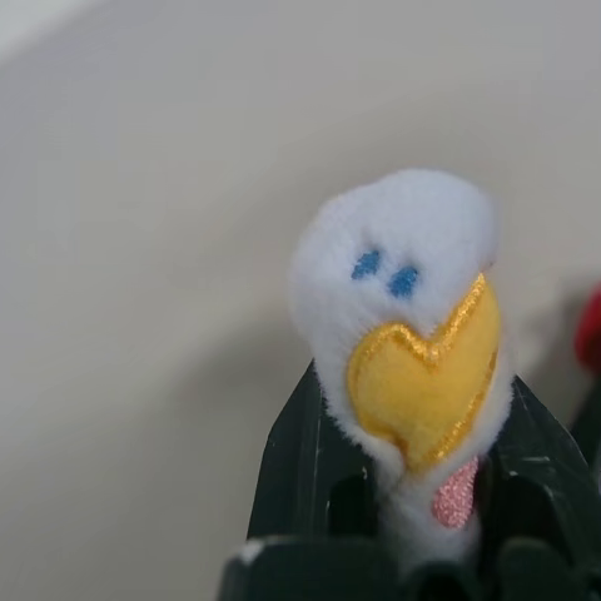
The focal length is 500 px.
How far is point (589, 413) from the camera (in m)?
0.116
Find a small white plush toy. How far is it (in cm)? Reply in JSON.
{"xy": [396, 312], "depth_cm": 6.3}
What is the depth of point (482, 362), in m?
0.065
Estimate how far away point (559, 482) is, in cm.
6.2
